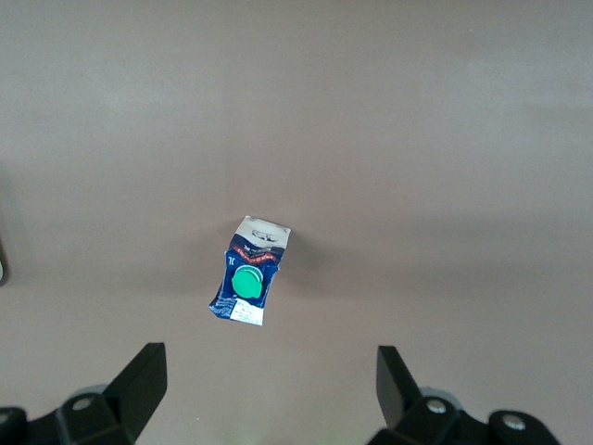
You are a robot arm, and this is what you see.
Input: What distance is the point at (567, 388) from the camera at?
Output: Around 625 millimetres.
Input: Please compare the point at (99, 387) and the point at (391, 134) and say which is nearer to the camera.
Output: The nearer one is the point at (391, 134).
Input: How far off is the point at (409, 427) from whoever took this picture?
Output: Approximately 95 millimetres.
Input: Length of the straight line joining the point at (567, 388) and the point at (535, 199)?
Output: About 352 millimetres apart.
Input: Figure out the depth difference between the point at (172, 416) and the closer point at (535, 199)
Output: The point at (172, 416) is farther by 105 millimetres.
